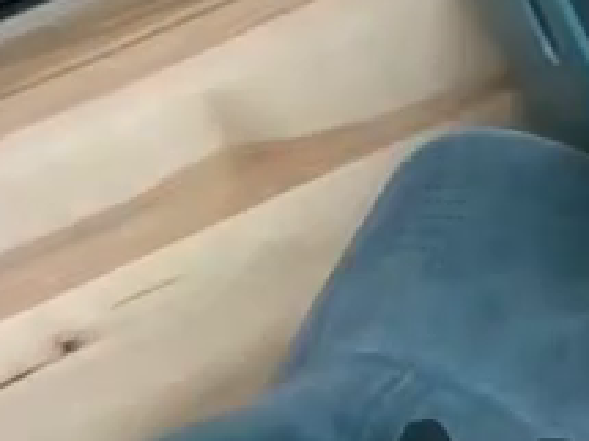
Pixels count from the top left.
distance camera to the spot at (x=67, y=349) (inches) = 13
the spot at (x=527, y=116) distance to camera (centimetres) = 32
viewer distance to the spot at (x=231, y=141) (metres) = 0.33
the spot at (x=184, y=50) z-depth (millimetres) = 340
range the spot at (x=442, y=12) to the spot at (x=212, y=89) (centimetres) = 9
